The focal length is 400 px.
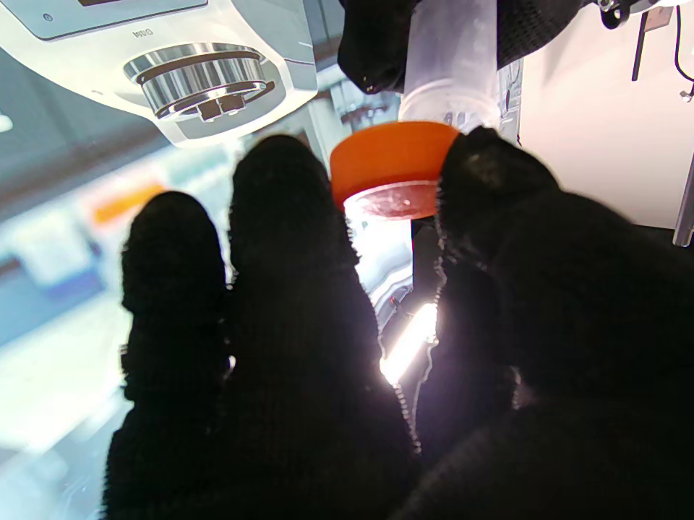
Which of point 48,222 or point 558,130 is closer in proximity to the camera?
point 48,222

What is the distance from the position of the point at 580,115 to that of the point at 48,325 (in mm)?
3624

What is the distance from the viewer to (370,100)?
4.082 ft

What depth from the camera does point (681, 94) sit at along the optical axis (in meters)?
2.591

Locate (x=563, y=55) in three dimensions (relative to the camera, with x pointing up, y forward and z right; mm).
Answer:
(1628, 3097, 1719)

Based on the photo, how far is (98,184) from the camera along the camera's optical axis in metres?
0.566

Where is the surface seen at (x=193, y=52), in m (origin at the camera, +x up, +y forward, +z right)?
(0.362, 0.688, -0.267)

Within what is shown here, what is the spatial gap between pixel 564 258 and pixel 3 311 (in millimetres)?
633

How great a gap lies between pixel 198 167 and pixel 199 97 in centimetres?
12.4

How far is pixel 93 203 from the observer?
0.563 meters

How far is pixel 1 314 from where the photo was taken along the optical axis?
48.9 centimetres

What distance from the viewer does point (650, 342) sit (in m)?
0.052

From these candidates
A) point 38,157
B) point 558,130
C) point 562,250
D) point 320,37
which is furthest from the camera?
point 558,130

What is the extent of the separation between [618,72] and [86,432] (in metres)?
3.652

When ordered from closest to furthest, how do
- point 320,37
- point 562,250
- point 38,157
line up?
point 562,250 < point 38,157 < point 320,37

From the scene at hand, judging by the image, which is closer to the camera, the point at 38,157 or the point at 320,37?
the point at 38,157

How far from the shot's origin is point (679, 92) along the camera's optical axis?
2.596 metres

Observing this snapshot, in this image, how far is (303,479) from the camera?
72 mm

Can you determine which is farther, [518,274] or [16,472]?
[16,472]

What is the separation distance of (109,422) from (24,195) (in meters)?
0.350

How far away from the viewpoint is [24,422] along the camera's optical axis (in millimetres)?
515

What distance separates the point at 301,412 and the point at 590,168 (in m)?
3.733

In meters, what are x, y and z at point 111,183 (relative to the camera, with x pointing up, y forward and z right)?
(0.113, 0.581, -0.345)
